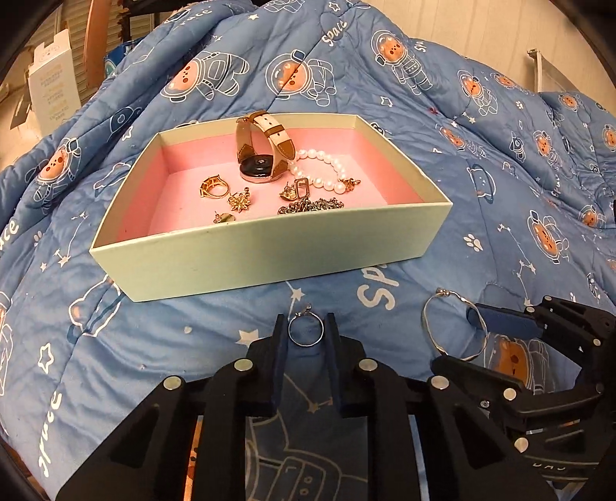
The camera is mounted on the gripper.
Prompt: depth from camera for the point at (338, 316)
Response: about 12.5 centimetres

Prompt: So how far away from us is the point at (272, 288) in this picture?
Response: about 13.2 centimetres

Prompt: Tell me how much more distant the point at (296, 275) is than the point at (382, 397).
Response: about 7.1 centimetres

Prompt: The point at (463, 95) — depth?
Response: about 29.3 centimetres

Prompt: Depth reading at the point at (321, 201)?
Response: about 18.0 centimetres

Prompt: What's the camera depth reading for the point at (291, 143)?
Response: about 16.9 centimetres

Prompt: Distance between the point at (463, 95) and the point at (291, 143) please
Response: about 40.2 centimetres

